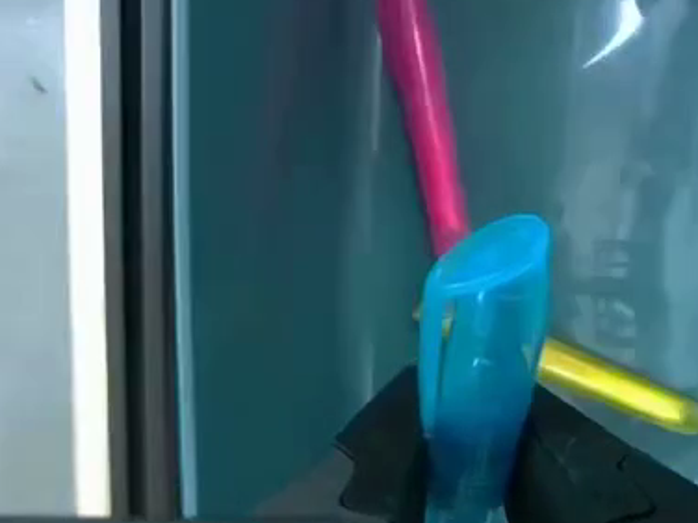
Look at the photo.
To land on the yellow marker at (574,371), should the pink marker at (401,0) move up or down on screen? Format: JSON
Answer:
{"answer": "down"}
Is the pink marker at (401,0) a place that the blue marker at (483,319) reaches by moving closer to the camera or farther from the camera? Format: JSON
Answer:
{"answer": "farther"}
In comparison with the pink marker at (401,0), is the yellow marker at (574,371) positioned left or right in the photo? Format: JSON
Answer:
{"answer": "right"}
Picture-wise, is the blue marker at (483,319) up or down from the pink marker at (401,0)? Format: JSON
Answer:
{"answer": "down"}
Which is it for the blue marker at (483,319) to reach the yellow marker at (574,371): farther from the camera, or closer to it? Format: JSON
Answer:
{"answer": "farther"}
